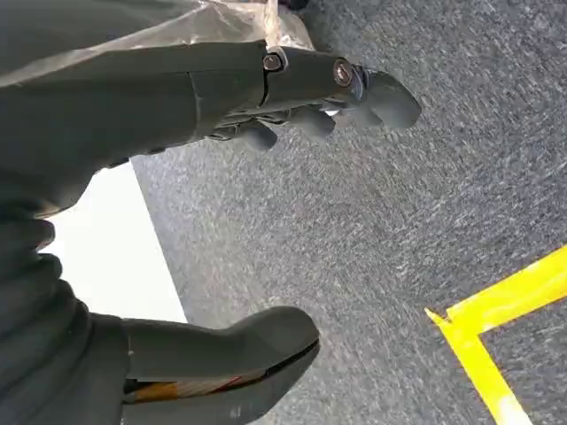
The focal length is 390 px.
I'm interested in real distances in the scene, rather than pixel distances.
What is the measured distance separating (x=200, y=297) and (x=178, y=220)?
1.030 feet

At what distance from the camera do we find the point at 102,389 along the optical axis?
0.213 meters

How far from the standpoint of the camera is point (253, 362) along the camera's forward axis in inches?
10.55

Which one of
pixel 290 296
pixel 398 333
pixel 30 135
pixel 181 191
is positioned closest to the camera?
pixel 30 135

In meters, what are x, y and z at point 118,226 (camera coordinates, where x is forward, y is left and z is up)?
(1.721, 0.714, -0.060)

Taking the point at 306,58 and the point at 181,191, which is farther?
the point at 181,191

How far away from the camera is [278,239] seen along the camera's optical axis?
107.0 cm

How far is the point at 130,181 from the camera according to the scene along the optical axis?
1871 mm

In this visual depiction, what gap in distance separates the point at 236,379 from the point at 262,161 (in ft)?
2.856

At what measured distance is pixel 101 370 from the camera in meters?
0.216

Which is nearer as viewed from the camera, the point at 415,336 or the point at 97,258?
the point at 415,336

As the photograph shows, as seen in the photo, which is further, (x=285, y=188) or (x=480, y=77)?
(x=285, y=188)

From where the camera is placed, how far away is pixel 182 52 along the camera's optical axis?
0.812 feet

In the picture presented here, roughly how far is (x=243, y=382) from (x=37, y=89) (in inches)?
8.26

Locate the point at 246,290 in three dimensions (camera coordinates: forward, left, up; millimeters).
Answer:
(1233, 114, -249)

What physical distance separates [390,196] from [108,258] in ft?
4.224

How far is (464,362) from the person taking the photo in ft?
2.160

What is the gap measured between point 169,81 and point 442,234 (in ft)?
1.897

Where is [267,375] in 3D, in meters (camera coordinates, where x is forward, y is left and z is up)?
(0.272, 0.011, -0.116)

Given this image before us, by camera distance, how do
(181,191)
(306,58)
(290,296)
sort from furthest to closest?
(181,191) → (290,296) → (306,58)

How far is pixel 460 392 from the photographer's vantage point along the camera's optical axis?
2.205 ft

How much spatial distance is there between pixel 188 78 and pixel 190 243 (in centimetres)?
129.3

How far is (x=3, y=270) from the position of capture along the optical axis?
194mm
